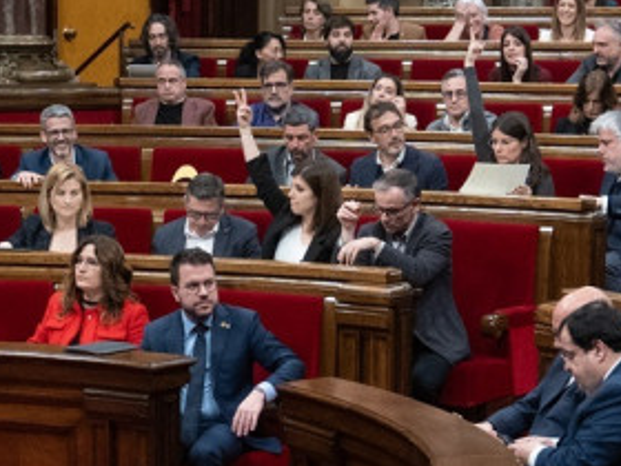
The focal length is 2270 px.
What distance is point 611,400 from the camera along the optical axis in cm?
499

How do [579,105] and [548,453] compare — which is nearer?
[548,453]

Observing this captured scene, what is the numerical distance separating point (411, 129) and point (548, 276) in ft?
6.27

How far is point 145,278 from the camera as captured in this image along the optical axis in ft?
23.3

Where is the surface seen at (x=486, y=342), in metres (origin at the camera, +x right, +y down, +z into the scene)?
(0.60, 0.38, 7.81)

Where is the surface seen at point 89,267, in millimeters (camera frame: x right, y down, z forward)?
(-636, 99, 6526)

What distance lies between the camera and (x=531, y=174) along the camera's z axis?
8318 millimetres

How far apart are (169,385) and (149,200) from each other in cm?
269

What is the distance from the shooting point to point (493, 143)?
8377 millimetres

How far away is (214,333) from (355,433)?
901 millimetres

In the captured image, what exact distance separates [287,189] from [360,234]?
25.3 inches

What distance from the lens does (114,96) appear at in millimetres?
12586

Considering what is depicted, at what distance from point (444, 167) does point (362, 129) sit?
2.11ft

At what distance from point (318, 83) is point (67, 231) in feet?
11.2

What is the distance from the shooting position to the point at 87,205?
7872 millimetres

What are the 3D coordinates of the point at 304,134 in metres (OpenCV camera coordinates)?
(-0.02, -0.38, 8.87)

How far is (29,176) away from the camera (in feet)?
29.3

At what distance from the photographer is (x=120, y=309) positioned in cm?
658

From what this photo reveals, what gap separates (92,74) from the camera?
16.0m
